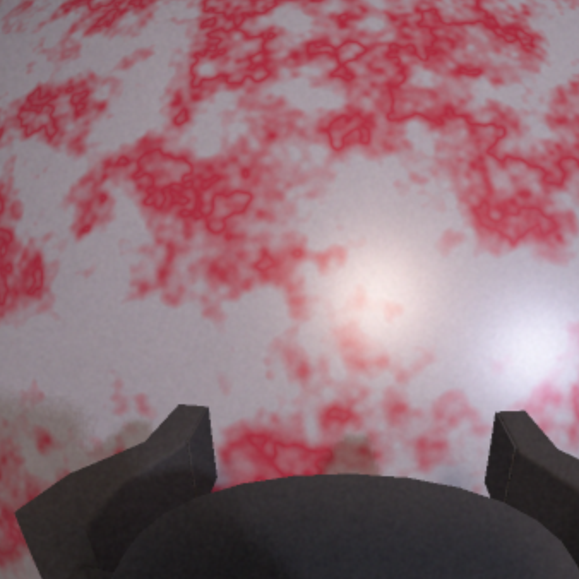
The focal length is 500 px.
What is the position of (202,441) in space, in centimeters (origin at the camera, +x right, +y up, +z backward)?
(-2.2, -3.8, -12.1)

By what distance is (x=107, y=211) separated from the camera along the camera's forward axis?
0.751 feet

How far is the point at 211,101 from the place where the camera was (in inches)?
9.31

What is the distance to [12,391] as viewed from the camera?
0.215 meters

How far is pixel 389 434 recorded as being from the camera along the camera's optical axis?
19.2cm

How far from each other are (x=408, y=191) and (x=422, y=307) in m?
0.053

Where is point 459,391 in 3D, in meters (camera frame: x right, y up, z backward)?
(0.069, -0.042, -0.193)

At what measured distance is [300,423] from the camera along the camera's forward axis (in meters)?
0.197

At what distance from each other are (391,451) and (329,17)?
22.0 cm

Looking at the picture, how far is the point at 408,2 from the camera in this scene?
240 mm

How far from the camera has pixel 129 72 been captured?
0.248m

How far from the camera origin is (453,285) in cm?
20.3

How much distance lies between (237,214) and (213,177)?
23 mm

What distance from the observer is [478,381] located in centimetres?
19.3

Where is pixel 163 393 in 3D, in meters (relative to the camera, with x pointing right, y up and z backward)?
(-0.054, -0.044, -0.207)
